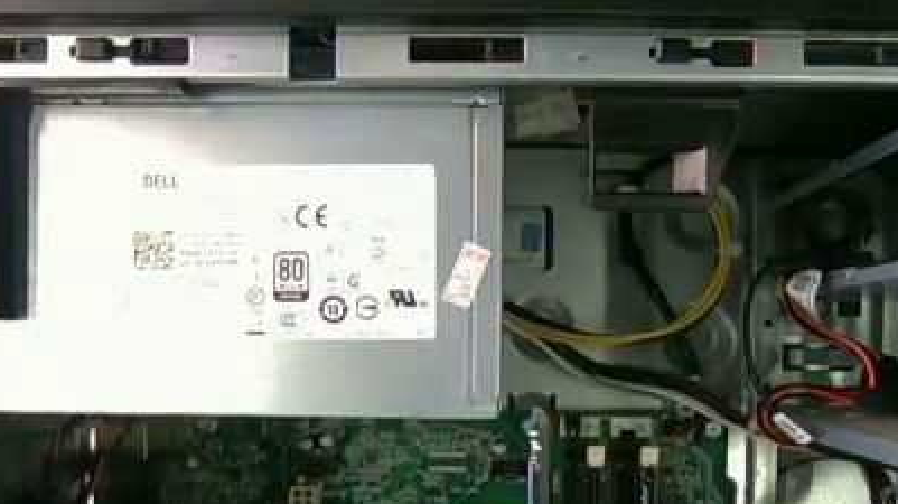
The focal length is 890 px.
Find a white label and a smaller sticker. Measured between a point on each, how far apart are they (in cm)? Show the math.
White label: at (287, 254), depth ≈ 21.7 cm
Smaller sticker: at (466, 276), depth ≈ 21.7 cm
Offset in the image plane ≈ 4.4 cm
Depth offset = 21.7 − 21.7 = 0.0 cm
Distance = √(offset in the image plane² + depth offset²) = √(4.4² + 0.0²) = 4.4 cm
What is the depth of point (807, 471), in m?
0.373
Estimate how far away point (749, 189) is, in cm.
36.2
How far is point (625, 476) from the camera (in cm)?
35.0
